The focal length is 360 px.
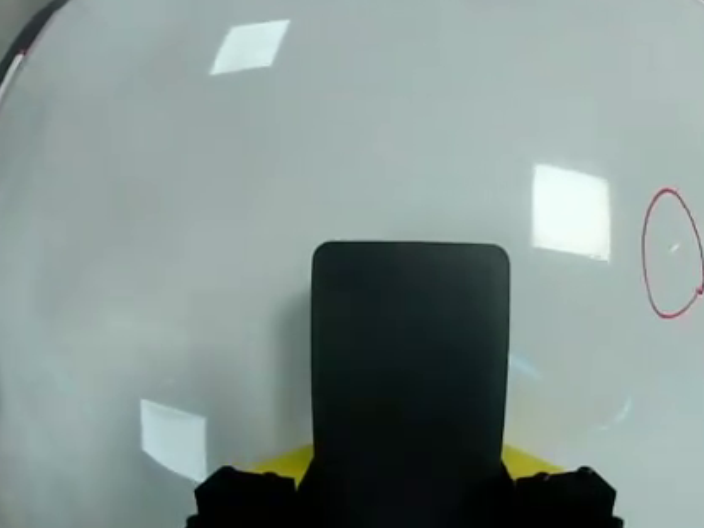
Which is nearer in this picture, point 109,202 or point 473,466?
point 473,466

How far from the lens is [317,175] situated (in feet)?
0.417

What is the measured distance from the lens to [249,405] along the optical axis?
0.382 ft

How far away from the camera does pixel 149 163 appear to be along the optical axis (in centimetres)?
13.9

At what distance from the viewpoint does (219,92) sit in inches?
5.55

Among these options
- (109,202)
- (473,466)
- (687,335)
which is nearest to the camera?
(473,466)

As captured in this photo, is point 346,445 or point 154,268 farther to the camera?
point 154,268

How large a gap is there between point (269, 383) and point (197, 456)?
0.046 metres

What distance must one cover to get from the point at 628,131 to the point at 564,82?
0.036 meters

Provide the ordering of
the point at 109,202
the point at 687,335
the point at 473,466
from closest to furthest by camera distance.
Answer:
1. the point at 473,466
2. the point at 687,335
3. the point at 109,202

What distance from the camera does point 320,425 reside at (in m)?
0.082

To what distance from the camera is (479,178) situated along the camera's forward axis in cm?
12.0

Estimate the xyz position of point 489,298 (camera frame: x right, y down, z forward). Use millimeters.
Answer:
(33, 8, 80)

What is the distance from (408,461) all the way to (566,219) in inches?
3.91

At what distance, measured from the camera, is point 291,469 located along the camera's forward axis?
3.22 inches

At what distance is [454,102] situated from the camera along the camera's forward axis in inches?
4.97

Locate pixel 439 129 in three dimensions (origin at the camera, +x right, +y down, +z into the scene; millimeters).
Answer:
(31, -51, 125)

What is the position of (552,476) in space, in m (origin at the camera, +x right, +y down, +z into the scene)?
(0.049, 0.051, 0.066)

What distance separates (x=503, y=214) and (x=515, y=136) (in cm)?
3.4

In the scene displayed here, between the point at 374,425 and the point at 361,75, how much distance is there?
0.129 metres

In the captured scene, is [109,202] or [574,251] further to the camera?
[109,202]

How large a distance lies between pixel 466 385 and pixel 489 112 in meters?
0.104

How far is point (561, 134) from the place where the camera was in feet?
0.391
